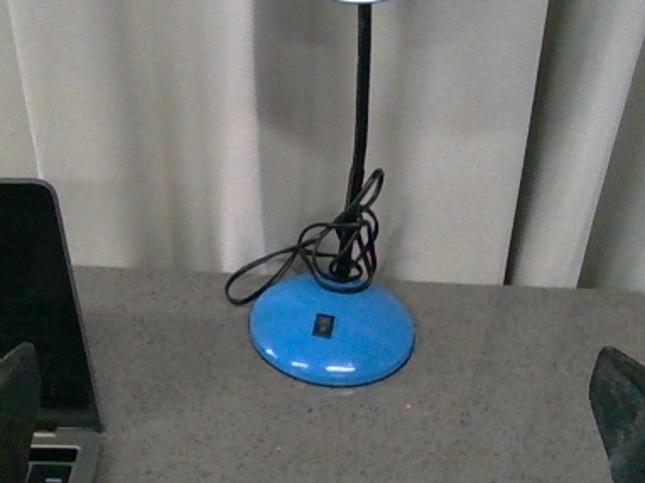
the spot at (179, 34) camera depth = 547 mm.
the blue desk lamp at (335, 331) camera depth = 537 mm.
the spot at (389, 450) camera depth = 476 mm.
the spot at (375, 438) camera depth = 483 mm.
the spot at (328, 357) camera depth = 524 mm.
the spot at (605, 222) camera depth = 657 mm.
